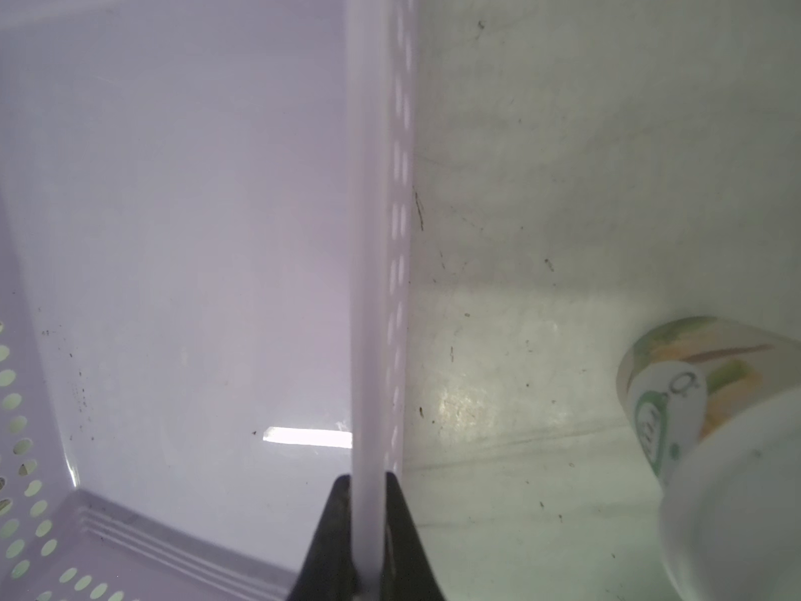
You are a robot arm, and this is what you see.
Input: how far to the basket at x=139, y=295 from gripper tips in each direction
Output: 12.1 cm to the left, 1.1 cm up, 9.7 cm forward
